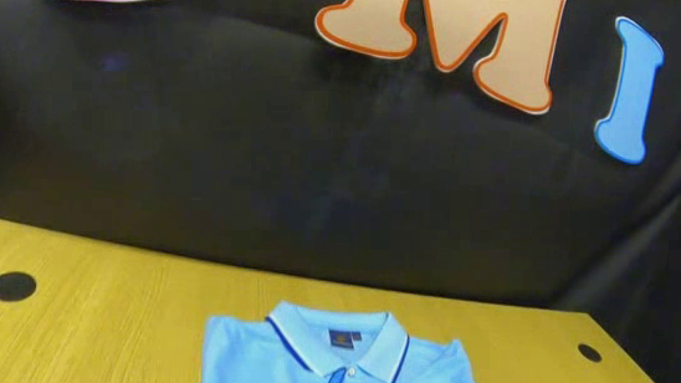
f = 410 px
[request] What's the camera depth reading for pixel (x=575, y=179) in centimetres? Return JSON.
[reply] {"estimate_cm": 51.2}
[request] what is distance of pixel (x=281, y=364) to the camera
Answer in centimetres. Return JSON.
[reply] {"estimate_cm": 33.7}
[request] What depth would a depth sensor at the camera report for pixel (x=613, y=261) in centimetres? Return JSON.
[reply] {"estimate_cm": 59.8}
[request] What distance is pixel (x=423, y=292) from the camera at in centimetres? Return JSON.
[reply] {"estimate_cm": 53.6}
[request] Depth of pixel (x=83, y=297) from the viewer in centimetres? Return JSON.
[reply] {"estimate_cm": 33.3}
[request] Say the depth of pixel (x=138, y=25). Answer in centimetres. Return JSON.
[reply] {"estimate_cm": 34.7}
